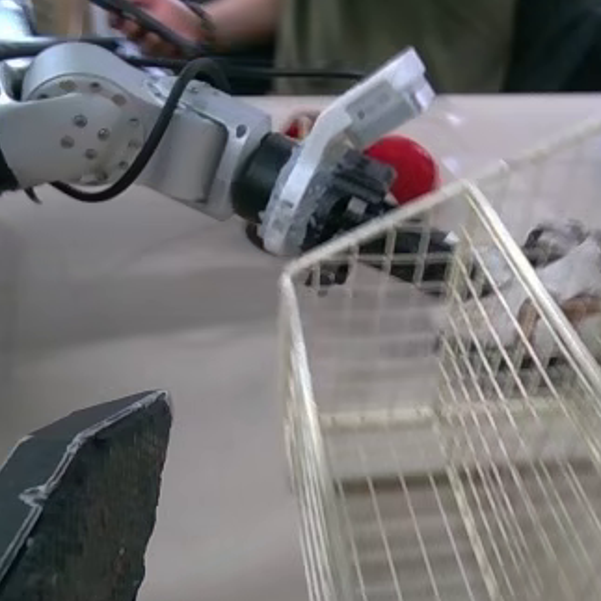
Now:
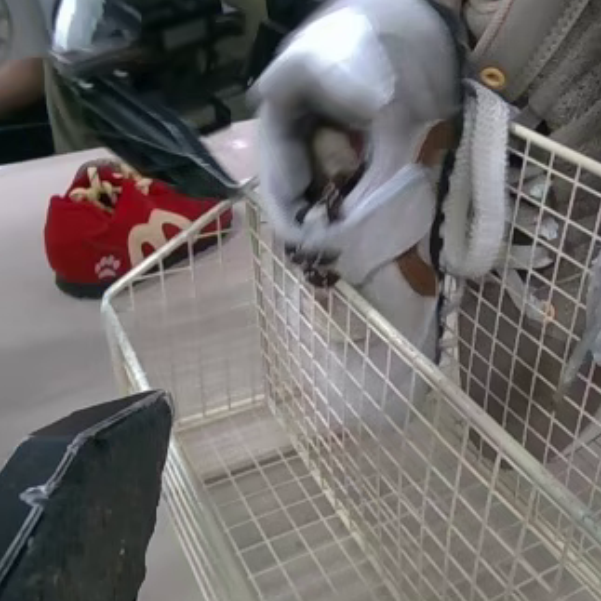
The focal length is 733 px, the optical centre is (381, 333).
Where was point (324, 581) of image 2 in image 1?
out of view
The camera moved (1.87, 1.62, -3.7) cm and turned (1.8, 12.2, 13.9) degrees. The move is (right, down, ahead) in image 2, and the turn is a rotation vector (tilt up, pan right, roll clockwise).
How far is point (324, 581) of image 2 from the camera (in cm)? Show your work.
Same point in image 1: out of view, so can't triangulate
Depth ≈ 29.9 cm
